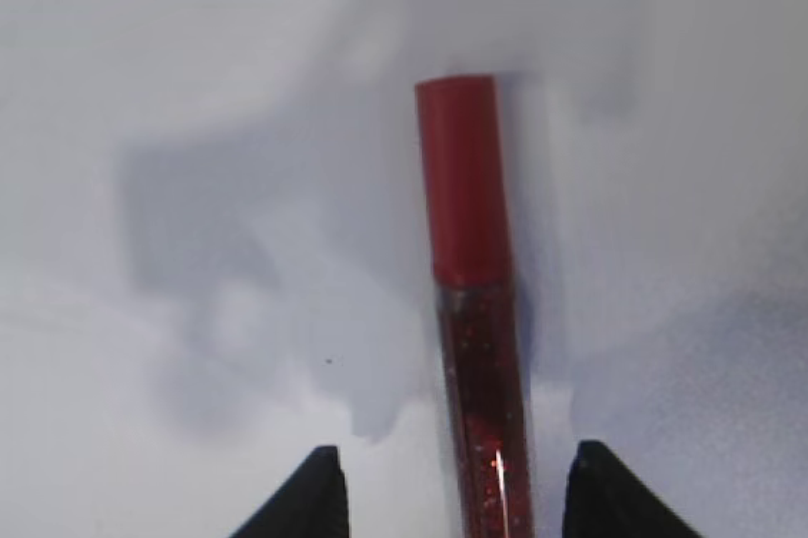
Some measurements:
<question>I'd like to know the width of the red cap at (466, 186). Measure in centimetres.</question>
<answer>From the image, the width of the red cap at (466, 186) is estimated at 1.2 centimetres.</answer>
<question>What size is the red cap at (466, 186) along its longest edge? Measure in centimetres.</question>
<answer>In the real world, the longest dimension of the red cap at (466, 186) is about 3.2 centimetres.</answer>
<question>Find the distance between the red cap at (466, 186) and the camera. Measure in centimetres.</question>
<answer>The estimated depth of the red cap at (466, 186) from the camera is 10.9 centimetres.</answer>
